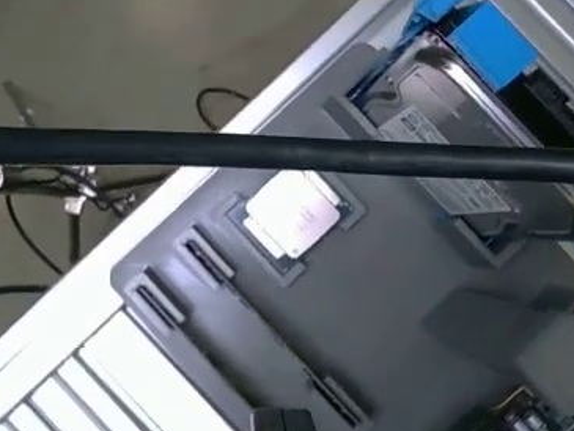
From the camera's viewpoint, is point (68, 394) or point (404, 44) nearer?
point (404, 44)

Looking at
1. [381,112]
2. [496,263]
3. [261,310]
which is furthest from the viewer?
[261,310]

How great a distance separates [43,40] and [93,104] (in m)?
0.172

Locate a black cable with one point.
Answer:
(206, 147)

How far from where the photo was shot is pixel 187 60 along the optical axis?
123.0 centimetres

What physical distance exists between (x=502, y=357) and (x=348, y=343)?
0.129 metres

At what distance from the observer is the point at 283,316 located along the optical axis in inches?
14.17

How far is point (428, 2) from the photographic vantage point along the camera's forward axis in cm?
21.4

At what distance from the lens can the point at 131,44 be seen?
1.223 m

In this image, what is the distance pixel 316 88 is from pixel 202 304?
0.143 metres

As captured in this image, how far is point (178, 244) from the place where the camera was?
0.335 m

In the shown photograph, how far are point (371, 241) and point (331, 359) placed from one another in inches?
2.82

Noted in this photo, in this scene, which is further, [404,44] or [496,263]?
[496,263]

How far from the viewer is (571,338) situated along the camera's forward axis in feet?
0.756

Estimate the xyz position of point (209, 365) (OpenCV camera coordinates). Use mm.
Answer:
(-44, 84, 349)

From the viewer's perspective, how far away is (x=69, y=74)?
47.69 inches

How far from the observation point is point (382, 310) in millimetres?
364

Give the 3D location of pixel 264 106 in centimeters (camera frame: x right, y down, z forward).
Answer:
(-1.3, -6.5, 36.8)
